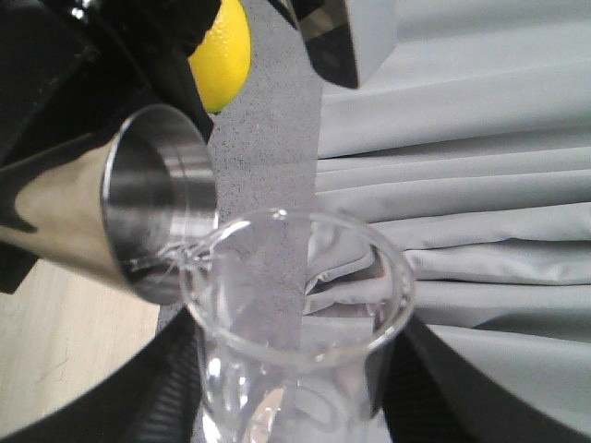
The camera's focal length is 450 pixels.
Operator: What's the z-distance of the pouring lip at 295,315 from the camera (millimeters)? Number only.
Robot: 124
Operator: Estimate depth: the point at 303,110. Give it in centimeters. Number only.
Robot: 62.5
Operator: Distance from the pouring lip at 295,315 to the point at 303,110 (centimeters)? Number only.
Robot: 52.9
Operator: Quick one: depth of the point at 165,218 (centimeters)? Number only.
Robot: 12.4
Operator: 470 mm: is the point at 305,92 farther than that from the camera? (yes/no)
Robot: Yes
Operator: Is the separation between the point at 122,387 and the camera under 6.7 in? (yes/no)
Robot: Yes
